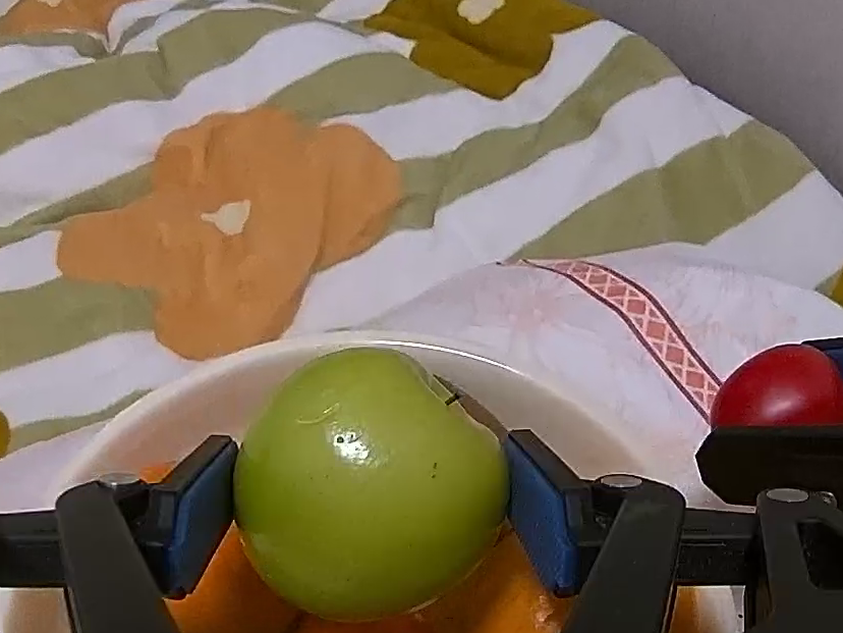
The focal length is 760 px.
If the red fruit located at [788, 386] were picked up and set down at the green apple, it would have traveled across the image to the left.
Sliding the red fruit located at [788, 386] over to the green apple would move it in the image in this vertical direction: down.
